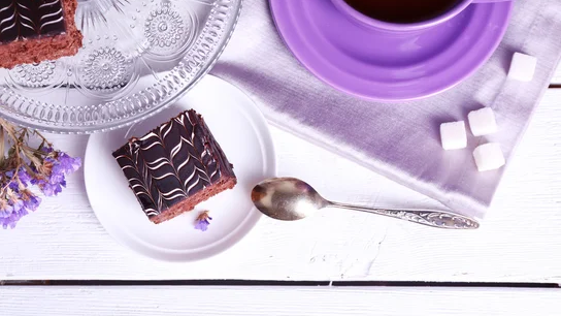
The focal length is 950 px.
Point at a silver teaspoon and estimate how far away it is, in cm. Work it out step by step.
Location: (311, 201)
Edges: (252, 193), (479, 224)
Span in the image = sqrt((479 - 252)^2 + (224 - 193)^2) = 229 px
Physical span: about 13.4 cm
Depth = focal length * physical span / span in the image = 950 * 13.4 / 229 = 55.6 cm
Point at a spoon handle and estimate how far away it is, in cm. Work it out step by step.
Location: (419, 216)
Edges: (329, 204), (479, 224)
Span in the image = sqrt((479 - 329)^2 + (224 - 204)^2) = 151 px
Physical span: about 8.9 cm
Depth = focal length * physical span / span in the image = 950 * 8.9 / 151 = 56.0 cm
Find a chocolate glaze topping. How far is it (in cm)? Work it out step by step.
Location: (172, 162)
Edges: (129, 183), (217, 143)
Span in the image = sqrt((217 - 129)^2 + (183 - 143)^2) = 97 px
Physical span: about 5.5 cm
Depth = focal length * physical span / span in the image = 950 * 5.5 / 97 = 53.9 cm
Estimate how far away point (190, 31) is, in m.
0.514
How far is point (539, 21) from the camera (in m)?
0.561
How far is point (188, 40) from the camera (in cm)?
51.4
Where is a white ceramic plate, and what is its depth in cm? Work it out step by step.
Location: (223, 207)
Edges: (107, 231), (266, 124)
Span in the image = sqrt((266 - 107)^2 + (231 - 124)^2) = 192 px
Physical span: about 11.3 cm
Depth = focal length * physical span / span in the image = 950 * 11.3 / 192 = 55.9 cm
